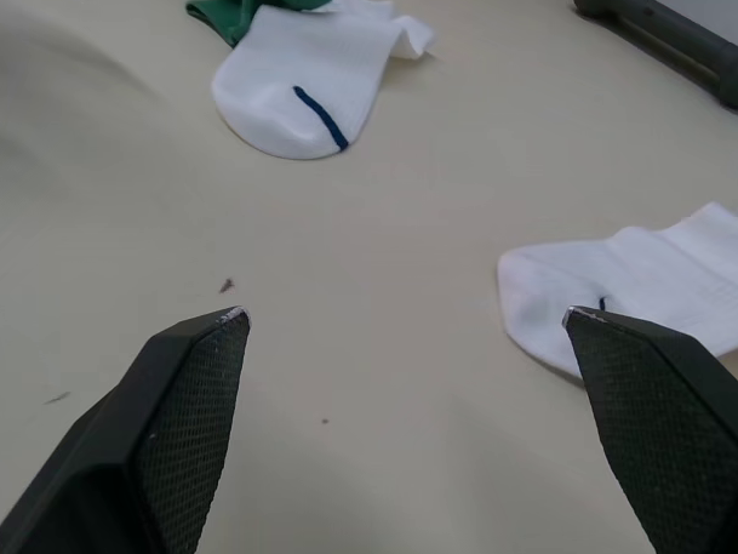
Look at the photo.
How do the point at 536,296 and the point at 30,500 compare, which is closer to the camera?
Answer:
The point at 30,500
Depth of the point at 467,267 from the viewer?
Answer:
About 20.1 cm
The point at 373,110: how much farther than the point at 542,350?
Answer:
About 8.2 cm
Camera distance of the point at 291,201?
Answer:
About 20.0 cm
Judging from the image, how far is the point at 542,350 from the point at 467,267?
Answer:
About 4.6 cm
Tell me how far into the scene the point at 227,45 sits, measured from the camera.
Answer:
About 26.3 cm
